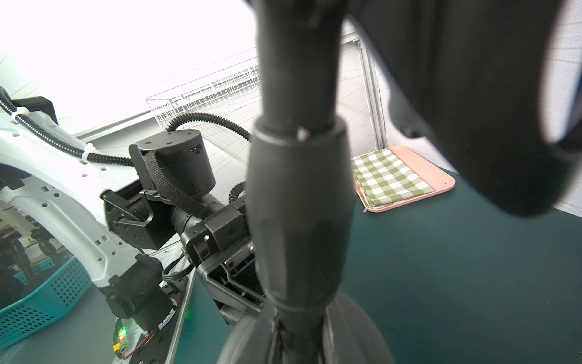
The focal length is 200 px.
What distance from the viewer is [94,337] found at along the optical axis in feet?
1.560

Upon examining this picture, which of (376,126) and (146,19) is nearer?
(146,19)

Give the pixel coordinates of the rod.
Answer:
[299,205]

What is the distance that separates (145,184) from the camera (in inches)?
8.77

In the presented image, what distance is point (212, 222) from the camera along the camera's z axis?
0.171 metres

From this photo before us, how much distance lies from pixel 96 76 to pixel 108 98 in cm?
5.4

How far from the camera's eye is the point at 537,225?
35.6 centimetres

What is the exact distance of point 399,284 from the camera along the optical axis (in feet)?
1.147

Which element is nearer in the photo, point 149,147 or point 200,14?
point 149,147

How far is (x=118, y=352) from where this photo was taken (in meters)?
0.399

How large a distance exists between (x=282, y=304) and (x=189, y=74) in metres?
0.703

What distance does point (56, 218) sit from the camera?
0.306 metres

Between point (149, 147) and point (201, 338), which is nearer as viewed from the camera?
point (149, 147)

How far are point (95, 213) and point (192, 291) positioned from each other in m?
0.323

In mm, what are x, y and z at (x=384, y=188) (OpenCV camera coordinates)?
(244, 25, 561)

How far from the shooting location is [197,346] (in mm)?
376

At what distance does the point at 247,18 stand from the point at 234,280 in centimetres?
68.5

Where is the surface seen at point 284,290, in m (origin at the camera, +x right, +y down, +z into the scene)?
(-0.003, 0.030, 0.058)
